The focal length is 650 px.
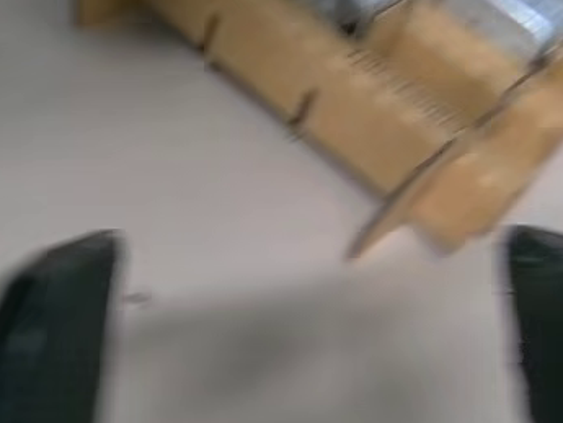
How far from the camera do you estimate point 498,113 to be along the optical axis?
0.744ft

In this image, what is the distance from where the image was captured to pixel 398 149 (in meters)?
0.21

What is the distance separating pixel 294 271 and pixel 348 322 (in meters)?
0.02

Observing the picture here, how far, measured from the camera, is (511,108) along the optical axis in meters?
0.23

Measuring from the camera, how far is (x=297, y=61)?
219 mm

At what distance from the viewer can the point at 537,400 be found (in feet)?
0.29

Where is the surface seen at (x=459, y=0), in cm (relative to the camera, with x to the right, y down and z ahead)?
(6.8, -8.1, 24.8)

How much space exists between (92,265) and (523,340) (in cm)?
6.2

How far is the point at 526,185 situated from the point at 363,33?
0.07 m

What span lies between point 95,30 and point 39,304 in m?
0.20

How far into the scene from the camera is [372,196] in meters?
0.23

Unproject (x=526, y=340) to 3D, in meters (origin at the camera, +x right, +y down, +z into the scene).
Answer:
(0.034, 0.018, 0.093)

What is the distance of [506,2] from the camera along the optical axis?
24.7cm

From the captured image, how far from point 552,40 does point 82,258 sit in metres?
0.21

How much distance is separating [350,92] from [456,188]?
46mm

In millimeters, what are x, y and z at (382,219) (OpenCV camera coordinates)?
(32, 2, 210)

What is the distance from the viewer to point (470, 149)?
20.9cm

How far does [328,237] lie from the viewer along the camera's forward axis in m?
0.22
